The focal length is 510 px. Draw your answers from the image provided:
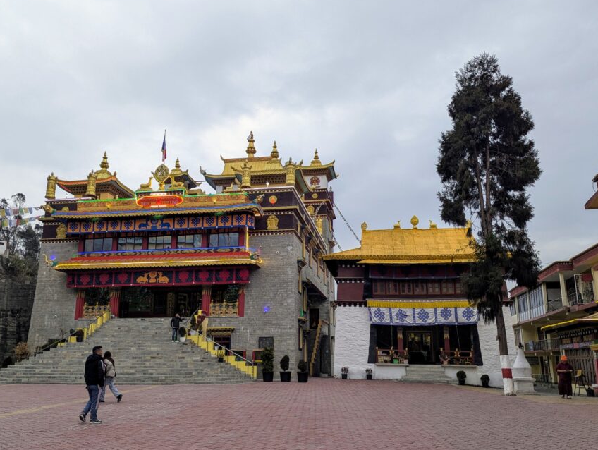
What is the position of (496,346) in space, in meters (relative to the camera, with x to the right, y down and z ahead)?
(11.29, 6.96, 29.05)

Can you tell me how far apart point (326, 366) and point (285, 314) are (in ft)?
38.3

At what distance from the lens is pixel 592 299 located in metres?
30.9

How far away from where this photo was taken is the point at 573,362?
96.1ft

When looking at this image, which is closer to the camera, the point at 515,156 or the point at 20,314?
the point at 515,156

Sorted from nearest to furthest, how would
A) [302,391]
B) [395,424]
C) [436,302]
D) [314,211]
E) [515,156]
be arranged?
[395,424] < [302,391] < [515,156] < [436,302] < [314,211]

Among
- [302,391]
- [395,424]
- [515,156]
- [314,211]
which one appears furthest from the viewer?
[314,211]

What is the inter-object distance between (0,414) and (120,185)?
30.3m

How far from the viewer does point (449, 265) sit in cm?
3054

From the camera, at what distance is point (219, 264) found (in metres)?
30.1

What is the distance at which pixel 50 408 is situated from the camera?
12.9 m

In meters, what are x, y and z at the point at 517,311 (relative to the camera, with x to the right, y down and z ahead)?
(19.71, 7.80, 45.94)

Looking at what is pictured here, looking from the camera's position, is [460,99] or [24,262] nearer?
[460,99]

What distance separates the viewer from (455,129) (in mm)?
24412

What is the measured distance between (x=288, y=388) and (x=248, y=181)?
15954 mm

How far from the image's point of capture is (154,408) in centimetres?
1299

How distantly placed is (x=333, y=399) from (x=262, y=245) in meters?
16.3

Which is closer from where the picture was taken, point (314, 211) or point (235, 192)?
point (235, 192)

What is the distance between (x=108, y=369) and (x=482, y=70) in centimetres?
2108

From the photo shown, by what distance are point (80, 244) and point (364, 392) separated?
23.0m

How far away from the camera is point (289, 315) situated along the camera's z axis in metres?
29.8

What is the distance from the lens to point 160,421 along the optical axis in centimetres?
1086

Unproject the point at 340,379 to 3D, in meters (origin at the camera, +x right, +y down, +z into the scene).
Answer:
(2.42, 8.90, 29.08)
